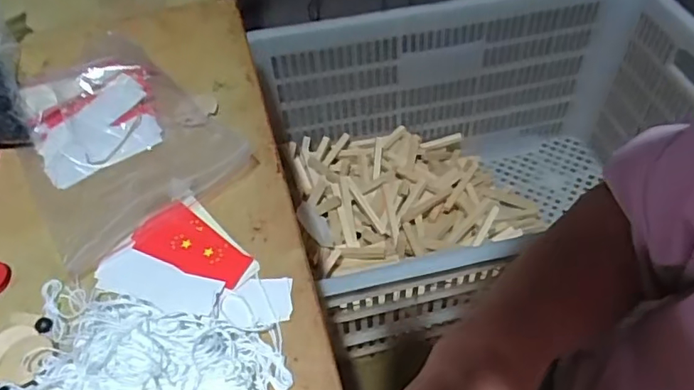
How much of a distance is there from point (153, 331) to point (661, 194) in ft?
1.046

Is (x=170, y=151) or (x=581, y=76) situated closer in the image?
(x=170, y=151)

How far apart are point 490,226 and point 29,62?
0.573 meters

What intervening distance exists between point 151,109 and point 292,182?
1.038 feet

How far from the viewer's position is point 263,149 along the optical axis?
44.5 cm

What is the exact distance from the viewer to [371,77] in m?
0.775

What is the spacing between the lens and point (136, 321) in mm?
350

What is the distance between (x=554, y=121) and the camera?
914mm

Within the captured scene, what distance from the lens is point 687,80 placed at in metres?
0.697

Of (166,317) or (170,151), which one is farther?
(170,151)

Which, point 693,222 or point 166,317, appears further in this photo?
point 166,317

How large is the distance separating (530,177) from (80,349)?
75.9 centimetres

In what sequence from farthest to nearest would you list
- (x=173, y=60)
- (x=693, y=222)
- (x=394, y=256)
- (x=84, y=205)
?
(x=394, y=256)
(x=173, y=60)
(x=84, y=205)
(x=693, y=222)

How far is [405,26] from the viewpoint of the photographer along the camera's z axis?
27.38 inches

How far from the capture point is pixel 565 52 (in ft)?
2.631

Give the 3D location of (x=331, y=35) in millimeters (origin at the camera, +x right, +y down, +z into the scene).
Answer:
(-18, -205, 700)

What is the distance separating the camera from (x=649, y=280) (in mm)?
334

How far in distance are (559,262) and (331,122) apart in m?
0.528

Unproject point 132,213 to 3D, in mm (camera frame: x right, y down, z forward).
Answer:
(-161, 14, 418)

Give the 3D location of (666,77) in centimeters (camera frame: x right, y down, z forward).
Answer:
(43.9, -16.2, 71.7)

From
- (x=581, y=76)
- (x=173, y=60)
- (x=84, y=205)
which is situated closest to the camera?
(x=84, y=205)

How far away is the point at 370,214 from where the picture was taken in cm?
77.6

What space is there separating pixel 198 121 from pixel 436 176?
0.445m
